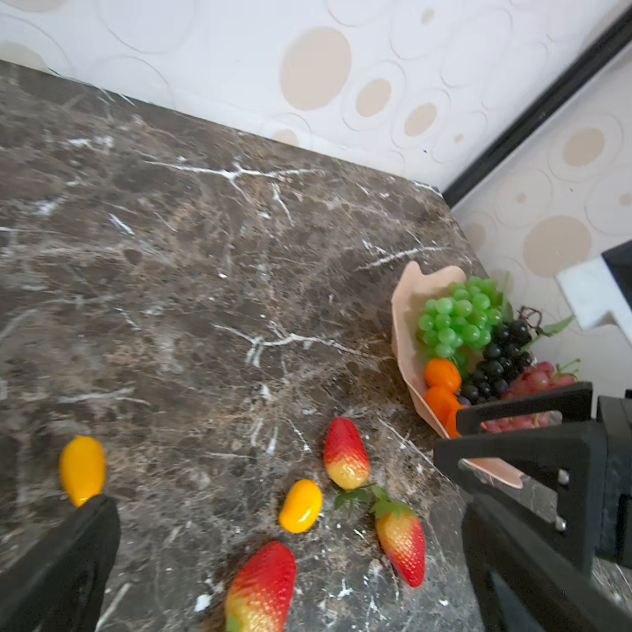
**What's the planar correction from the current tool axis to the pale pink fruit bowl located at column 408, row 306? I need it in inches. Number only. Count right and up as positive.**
(+6.1, -4.1)

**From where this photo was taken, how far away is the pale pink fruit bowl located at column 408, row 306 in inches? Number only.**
17.6

